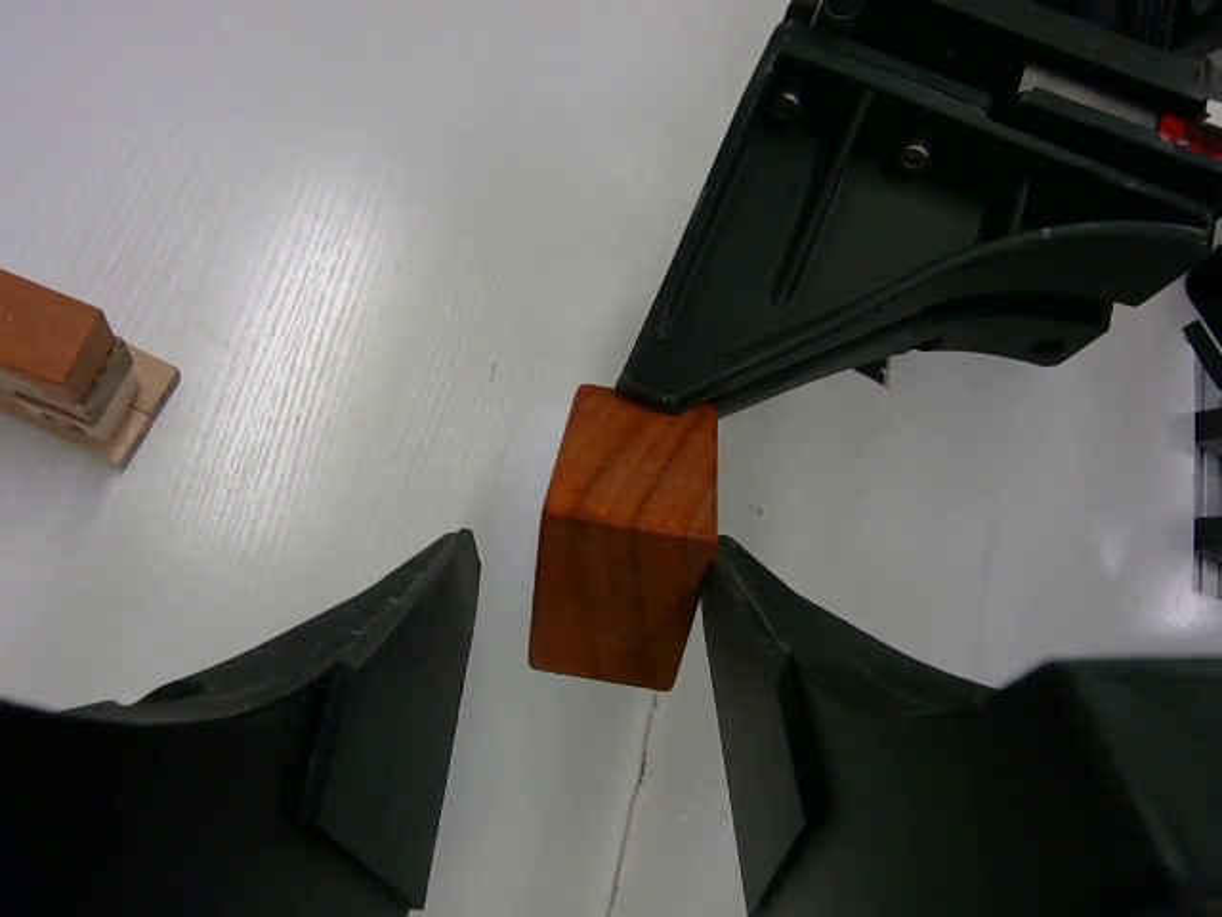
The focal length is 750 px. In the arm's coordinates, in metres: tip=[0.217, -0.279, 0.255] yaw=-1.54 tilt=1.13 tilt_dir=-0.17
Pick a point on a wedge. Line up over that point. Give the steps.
Wedge: pixel (631, 507)
Spot straight below the gripper: (584, 552)
Error right in the picture ≈ 0.000 m
Error up in the picture ≈ 0.006 m
Picture right, in the arm's axes = (cos(yaw), sin(yaw)) = (cos(-1.54), sin(-1.54)) = (0.031, -1.000)
Picture up, in the arm's axes = (-sin(yaw), cos(yaw)) = (1.000, 0.031)
Move = error right × picture right + error up × picture up = 0.000 × (0.031, -1.000) + 0.006 × (1.000, 0.031) = (0.006, 0.000) m
Goal = tip + move = (0.217, -0.279) + (0.006, 0.000) = (0.223, -0.279) m
Length of the move = √(0.006² + 0.000²) = 0.006 m
Lined up to begin with (within 0.02 m)? 0.006 < 0.02, so yes
